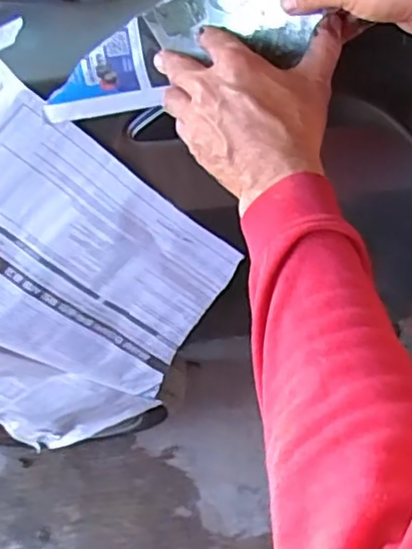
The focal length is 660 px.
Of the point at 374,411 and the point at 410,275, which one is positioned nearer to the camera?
the point at 374,411

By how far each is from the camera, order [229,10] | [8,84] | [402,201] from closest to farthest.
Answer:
1. [229,10]
2. [8,84]
3. [402,201]

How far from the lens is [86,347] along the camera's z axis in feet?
2.370

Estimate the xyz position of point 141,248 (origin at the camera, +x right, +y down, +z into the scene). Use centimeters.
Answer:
(-6.2, -2.6, 64.9)

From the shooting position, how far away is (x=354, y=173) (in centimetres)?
60.1

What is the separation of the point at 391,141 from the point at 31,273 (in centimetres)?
36.5

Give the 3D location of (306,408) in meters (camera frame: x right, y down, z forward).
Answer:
(0.051, 0.067, 0.343)

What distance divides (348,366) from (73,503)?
1.087 metres

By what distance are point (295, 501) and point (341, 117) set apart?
34.1 cm

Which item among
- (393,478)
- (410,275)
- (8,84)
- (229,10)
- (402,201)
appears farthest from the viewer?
(410,275)

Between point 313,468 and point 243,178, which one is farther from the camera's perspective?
point 243,178

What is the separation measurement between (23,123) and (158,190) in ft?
0.431

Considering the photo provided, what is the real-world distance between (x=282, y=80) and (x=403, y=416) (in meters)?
0.228

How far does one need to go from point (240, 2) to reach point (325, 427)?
324 mm

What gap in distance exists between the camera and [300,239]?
15.12 inches

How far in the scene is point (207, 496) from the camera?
4.352 ft

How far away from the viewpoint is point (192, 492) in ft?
4.361

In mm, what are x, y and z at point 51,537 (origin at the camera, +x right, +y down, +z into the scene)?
(-280, 477, 1299)

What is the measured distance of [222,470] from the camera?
1346 mm

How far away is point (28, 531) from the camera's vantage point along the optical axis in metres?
1.300

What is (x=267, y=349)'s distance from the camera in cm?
38.2

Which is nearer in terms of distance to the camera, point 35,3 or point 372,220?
point 35,3

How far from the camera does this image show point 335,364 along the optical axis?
350 mm
